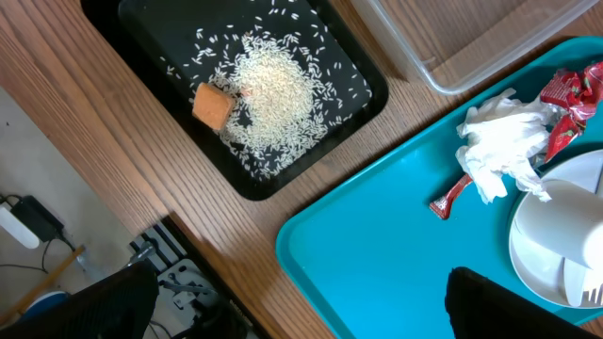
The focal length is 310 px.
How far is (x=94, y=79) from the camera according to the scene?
0.345m

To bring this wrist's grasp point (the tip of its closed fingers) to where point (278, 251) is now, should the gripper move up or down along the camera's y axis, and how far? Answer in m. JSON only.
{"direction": "down", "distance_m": 0.063}

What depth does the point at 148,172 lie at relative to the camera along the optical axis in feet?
1.210

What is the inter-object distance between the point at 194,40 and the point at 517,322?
1.153 feet

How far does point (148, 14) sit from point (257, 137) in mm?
172

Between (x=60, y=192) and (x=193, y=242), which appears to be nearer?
(x=193, y=242)

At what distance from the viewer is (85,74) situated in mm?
345

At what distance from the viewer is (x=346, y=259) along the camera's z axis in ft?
1.229

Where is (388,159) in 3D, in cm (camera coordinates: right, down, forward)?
(9.5, -1.2, 33.9)

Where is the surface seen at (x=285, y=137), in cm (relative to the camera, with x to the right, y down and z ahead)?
(-2.0, -3.8, 34.4)

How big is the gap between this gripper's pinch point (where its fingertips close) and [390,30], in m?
0.200

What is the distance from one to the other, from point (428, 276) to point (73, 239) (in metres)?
1.531

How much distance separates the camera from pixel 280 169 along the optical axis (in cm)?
35.4

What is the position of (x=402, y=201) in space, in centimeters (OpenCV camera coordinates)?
(11.6, 3.6, 35.3)

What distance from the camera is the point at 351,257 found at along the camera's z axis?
373mm

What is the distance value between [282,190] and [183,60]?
0.593 feet

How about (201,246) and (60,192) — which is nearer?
(201,246)

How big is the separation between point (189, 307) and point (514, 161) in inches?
15.36

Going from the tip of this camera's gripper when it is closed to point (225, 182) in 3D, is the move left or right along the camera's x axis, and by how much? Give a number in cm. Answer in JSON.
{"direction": "left", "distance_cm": 9.1}

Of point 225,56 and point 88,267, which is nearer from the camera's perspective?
point 225,56

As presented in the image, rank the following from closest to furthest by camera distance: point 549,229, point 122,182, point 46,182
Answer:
1. point 549,229
2. point 122,182
3. point 46,182

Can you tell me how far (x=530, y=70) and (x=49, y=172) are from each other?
5.371 feet

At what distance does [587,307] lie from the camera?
0.346m

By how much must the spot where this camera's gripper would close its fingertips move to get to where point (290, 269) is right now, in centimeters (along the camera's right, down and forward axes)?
(-1.3, 8.6, 27.2)

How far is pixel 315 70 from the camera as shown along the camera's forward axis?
1.068 ft

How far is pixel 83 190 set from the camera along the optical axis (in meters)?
1.288

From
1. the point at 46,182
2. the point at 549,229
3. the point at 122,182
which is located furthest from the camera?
the point at 46,182
